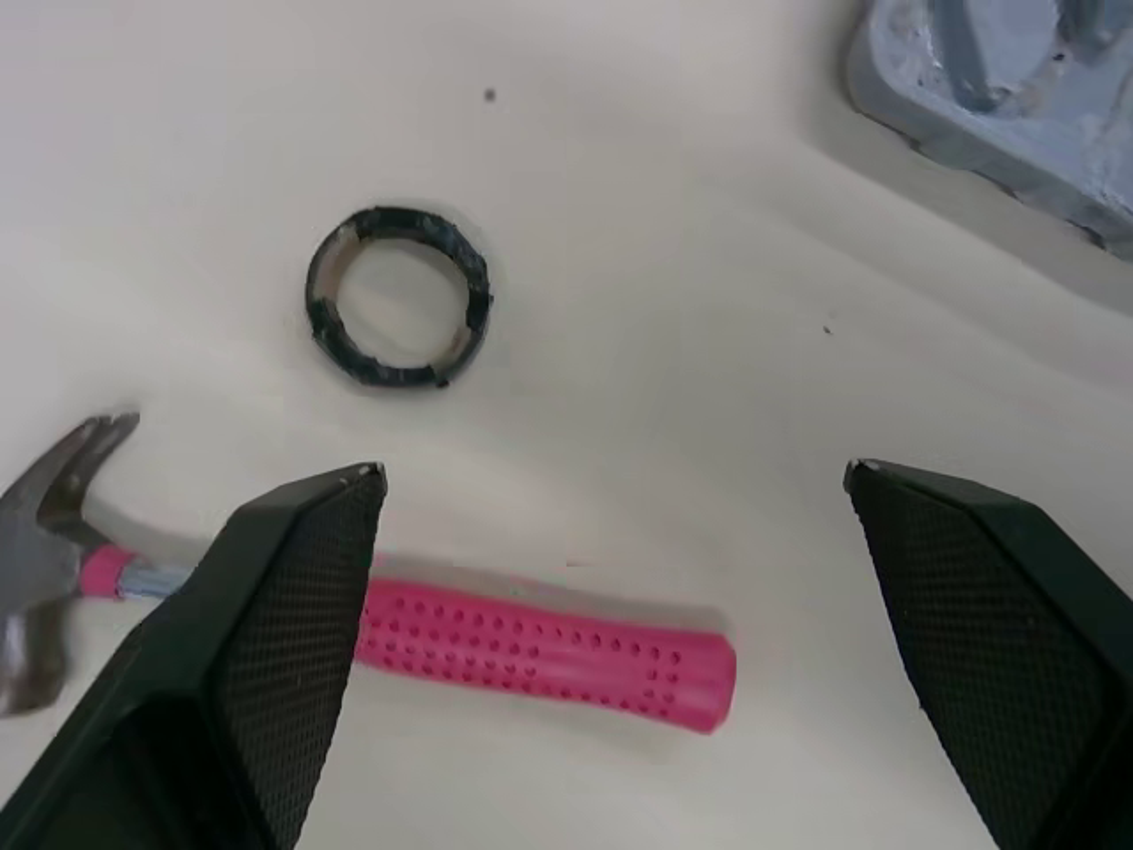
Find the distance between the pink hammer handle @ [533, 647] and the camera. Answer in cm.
16.2 cm.
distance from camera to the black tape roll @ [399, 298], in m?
0.170 m.
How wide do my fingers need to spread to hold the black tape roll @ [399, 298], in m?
0.044 m.
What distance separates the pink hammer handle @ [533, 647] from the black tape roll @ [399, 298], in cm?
9.0 cm.
